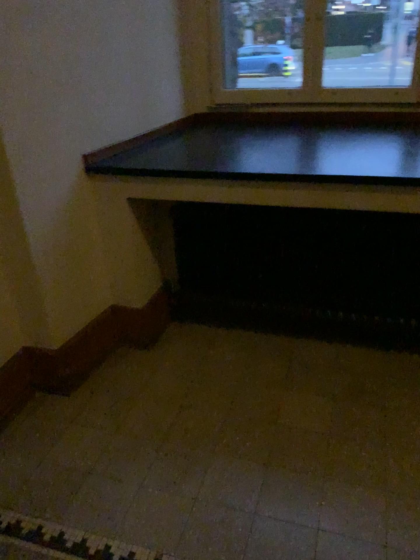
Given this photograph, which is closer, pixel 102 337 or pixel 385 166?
pixel 385 166

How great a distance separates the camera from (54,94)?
175 cm

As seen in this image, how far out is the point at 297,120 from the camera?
8.61ft

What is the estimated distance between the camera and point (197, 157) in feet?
8.47

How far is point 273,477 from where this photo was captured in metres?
1.62

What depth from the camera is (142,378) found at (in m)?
2.12

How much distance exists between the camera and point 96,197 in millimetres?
2037

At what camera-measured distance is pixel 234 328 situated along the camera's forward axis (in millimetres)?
2439

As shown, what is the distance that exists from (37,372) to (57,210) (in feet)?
2.34

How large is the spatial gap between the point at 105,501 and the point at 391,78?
230 cm

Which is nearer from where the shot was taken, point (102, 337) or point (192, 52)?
point (102, 337)

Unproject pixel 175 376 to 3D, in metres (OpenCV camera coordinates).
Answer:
(-0.15, 0.47, 2.13)

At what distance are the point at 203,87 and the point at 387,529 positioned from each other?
7.53 feet

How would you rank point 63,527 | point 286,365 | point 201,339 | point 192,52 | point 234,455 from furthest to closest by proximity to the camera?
point 192,52
point 201,339
point 286,365
point 234,455
point 63,527

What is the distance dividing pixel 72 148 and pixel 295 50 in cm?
133

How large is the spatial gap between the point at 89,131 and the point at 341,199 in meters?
1.07

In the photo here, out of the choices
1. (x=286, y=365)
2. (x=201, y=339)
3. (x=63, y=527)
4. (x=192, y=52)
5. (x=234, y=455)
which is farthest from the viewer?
(x=192, y=52)

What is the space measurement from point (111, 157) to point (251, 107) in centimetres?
99

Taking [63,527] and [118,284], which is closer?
[63,527]

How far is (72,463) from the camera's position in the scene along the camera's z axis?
1.71 m

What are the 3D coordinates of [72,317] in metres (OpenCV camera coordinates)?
(-0.60, 0.19, 2.07)

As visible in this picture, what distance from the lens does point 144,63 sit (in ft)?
7.36

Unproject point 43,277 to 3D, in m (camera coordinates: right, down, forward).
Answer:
(-0.66, 0.02, 1.86)
